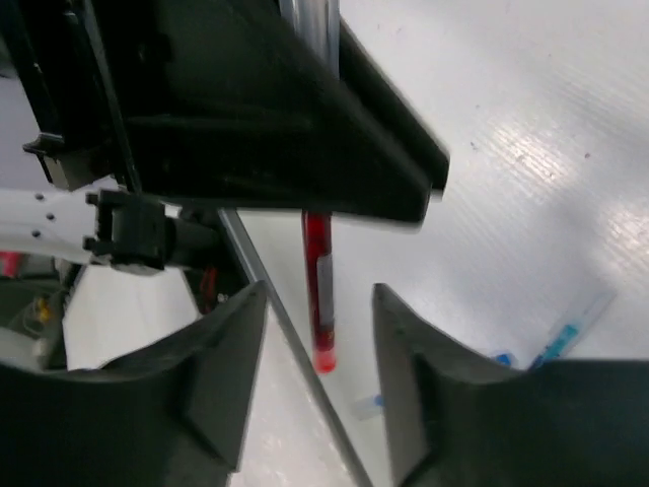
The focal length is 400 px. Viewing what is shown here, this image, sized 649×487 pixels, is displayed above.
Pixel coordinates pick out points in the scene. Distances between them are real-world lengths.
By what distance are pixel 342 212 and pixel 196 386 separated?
0.182 feet

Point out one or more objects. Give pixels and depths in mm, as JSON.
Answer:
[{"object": "red pen", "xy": [319, 280], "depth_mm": 137}]

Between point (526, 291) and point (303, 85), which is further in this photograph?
point (526, 291)

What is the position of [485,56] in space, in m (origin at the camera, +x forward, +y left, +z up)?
(0.302, -0.116, 0.141)

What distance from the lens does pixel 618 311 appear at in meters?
0.225

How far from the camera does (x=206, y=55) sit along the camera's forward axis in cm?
9.7

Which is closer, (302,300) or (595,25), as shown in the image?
(595,25)

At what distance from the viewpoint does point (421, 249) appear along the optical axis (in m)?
0.318

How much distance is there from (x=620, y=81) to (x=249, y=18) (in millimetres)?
250

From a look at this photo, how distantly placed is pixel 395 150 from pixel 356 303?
271mm

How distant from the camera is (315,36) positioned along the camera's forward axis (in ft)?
0.320

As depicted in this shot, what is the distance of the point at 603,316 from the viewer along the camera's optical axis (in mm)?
229

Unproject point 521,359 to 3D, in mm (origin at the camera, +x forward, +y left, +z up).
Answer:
(256, -122, -77)

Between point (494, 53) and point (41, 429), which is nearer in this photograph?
point (41, 429)

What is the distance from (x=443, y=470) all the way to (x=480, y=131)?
0.917 feet

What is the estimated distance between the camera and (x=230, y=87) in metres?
0.100

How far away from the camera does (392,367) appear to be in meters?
0.092

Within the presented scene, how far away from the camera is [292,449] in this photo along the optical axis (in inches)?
14.90
